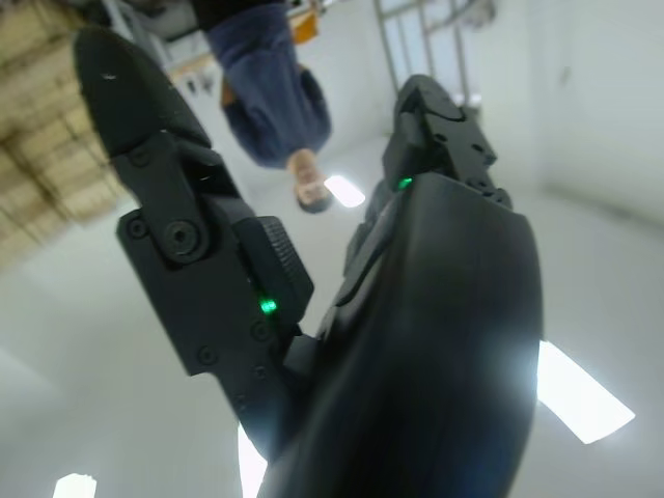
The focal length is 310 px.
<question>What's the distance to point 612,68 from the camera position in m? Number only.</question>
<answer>1.79</answer>
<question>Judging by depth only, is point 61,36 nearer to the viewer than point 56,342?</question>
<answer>yep</answer>
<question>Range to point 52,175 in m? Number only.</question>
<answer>2.65</answer>
